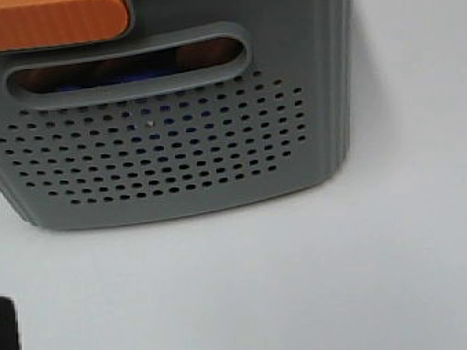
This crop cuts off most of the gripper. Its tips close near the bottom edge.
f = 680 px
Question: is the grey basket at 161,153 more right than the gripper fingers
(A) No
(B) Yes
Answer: (A) No

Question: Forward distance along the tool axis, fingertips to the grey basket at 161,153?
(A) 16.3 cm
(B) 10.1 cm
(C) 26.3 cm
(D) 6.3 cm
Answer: (C) 26.3 cm

